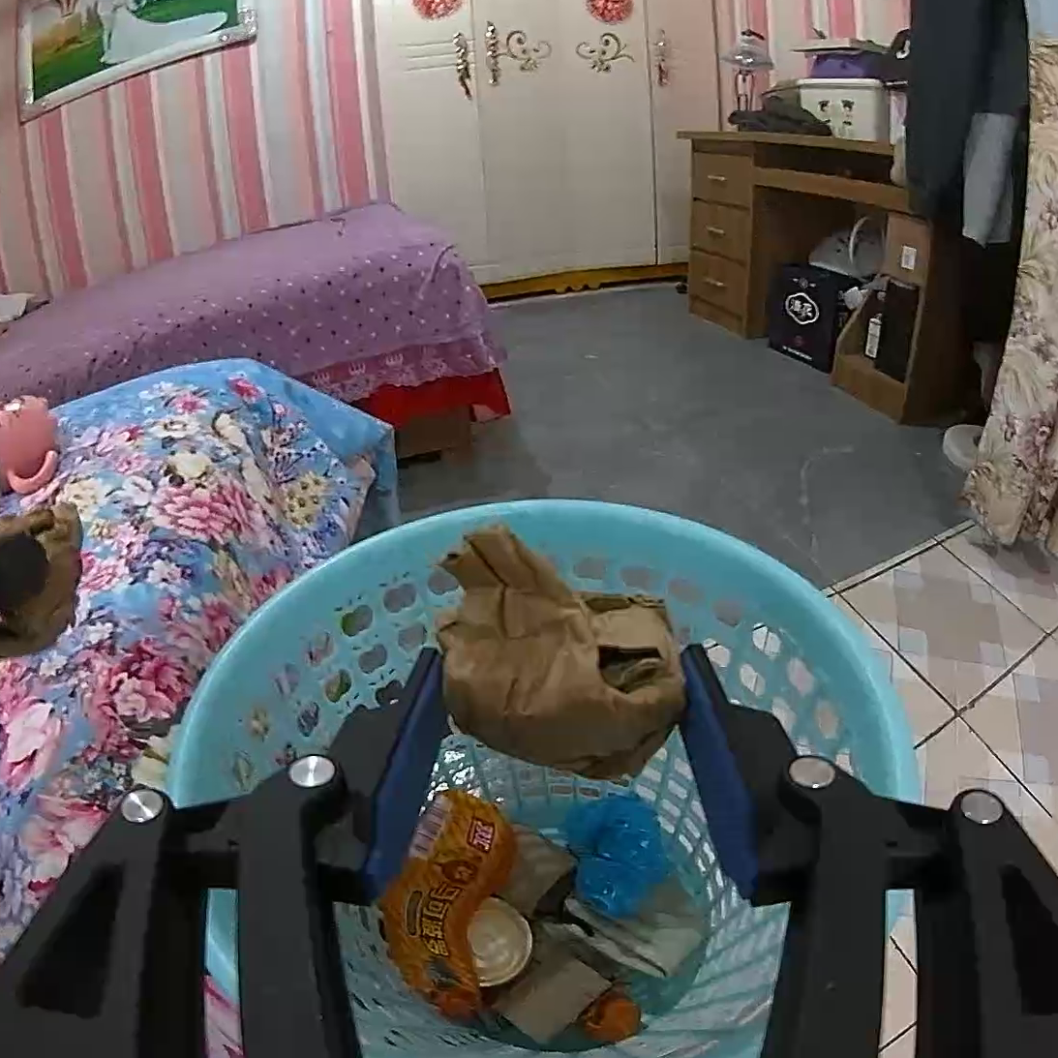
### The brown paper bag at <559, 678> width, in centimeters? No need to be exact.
3 cm.

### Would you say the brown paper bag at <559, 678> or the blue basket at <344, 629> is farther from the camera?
The blue basket.

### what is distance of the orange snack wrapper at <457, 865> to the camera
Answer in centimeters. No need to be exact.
29 cm.

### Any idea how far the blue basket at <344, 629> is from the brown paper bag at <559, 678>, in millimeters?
182 mm.

